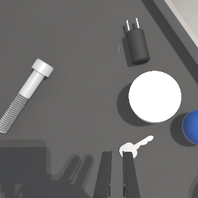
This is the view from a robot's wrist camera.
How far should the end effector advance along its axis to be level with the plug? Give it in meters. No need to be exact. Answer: 0.14 m
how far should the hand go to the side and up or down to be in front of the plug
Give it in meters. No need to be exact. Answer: 0.02 m right / 0.06 m up
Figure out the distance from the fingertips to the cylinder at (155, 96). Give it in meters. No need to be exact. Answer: 0.10 m
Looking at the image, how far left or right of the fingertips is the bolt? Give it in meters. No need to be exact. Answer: 0.12 m left
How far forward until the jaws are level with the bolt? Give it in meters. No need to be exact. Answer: 0.12 m
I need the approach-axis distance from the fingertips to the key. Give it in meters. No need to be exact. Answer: 0.09 m
